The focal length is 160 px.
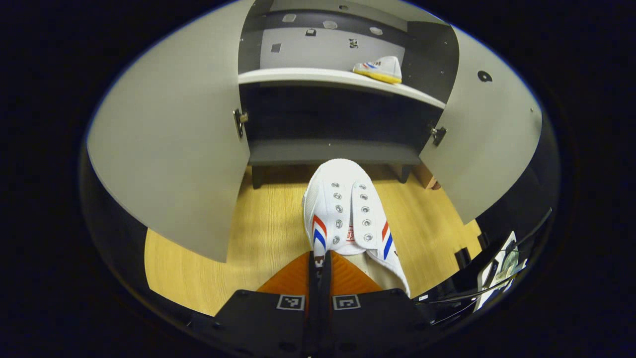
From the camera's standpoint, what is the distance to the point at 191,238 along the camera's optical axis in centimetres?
11.3

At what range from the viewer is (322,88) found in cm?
40.5

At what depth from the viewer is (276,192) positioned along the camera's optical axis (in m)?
0.382

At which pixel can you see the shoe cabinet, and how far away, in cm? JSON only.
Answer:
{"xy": [338, 149], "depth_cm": 35.0}

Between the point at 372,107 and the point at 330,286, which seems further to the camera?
the point at 372,107

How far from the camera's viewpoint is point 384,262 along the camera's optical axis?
0.123 metres

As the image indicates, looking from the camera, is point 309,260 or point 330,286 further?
point 309,260

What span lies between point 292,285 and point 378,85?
0.314 metres

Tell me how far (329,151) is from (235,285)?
0.372 metres

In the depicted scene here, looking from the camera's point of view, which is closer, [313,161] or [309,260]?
[309,260]

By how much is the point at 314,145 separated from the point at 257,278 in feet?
1.092

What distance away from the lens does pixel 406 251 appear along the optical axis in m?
0.306

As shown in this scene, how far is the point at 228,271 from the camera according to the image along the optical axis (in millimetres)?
224

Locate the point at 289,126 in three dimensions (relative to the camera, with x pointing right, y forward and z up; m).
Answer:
(-0.079, 0.403, 0.168)

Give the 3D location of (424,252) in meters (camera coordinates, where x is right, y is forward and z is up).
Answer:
(0.271, 0.305, -0.210)

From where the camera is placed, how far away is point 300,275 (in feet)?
0.308

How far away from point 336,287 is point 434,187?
560 millimetres

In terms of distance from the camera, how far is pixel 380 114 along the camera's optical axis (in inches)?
19.42
